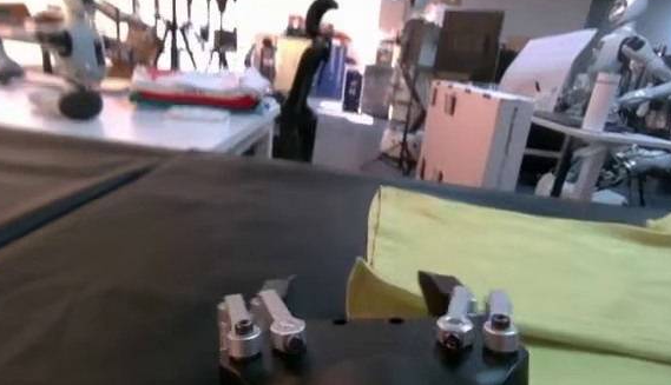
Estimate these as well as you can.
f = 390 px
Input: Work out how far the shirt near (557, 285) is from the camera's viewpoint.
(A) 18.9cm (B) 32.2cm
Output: (B) 32.2cm
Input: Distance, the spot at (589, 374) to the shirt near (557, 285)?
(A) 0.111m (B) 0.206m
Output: (A) 0.111m
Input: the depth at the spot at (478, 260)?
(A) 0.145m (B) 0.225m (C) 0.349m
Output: (C) 0.349m
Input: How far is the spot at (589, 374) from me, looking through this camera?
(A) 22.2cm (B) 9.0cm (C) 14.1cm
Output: (A) 22.2cm
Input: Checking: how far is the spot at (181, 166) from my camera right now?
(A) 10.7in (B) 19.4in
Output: (B) 19.4in
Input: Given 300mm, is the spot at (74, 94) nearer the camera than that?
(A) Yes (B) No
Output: (B) No
